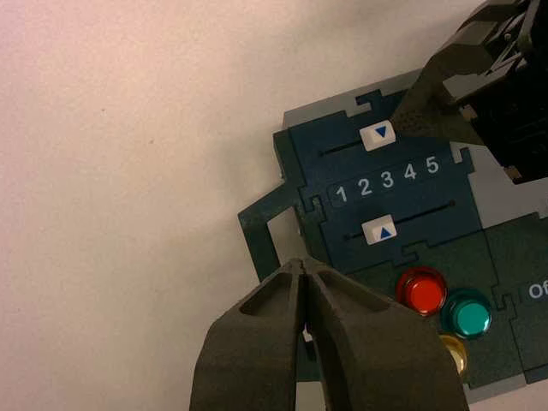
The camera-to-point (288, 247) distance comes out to 31.6 centimetres.
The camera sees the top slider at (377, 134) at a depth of 22.9 centimetres.
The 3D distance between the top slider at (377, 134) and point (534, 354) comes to 17.8 centimetres.
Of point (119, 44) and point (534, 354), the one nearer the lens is point (534, 354).
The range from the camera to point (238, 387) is 6.9 centimetres.
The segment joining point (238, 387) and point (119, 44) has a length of 32.4 centimetres.
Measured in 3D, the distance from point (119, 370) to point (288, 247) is 18.6 centimetres.
